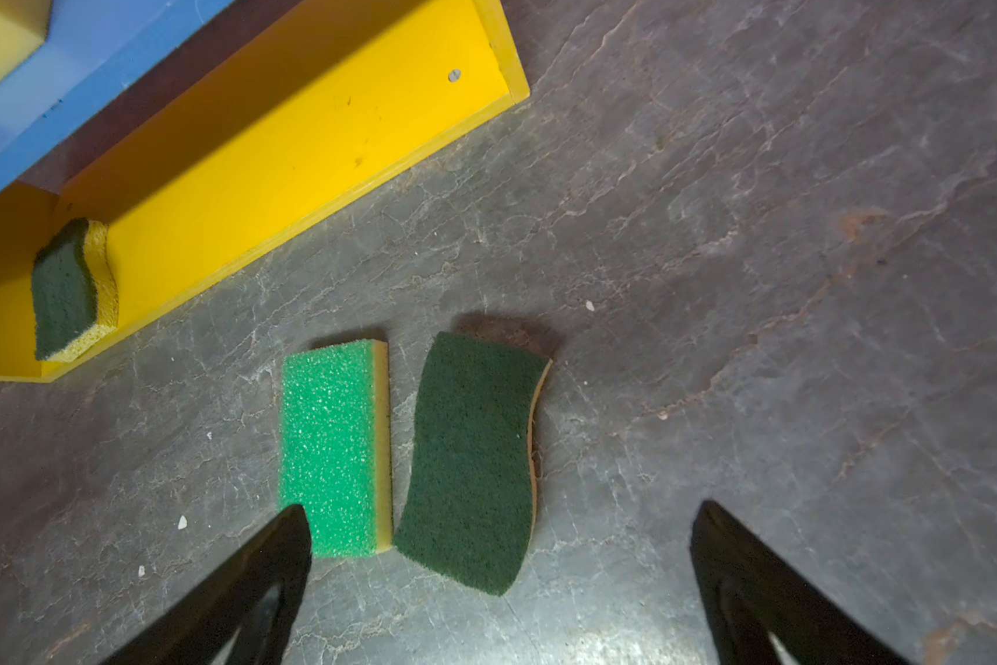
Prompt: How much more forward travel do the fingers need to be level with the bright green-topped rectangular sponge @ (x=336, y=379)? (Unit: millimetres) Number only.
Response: 138

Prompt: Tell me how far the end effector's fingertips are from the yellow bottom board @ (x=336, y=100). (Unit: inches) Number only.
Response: 12.5

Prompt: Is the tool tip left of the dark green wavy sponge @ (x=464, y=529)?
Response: no

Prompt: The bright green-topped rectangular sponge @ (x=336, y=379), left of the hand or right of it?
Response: left

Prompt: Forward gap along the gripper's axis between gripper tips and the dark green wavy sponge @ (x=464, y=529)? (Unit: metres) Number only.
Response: 0.065

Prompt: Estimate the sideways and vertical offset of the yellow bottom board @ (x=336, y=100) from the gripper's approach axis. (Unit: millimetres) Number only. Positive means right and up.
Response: (-119, 83)

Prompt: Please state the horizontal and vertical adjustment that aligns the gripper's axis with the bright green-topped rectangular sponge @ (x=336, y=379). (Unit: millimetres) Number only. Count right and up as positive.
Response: (-95, -61)

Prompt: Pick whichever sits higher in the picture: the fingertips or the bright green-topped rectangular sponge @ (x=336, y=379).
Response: the bright green-topped rectangular sponge @ (x=336, y=379)

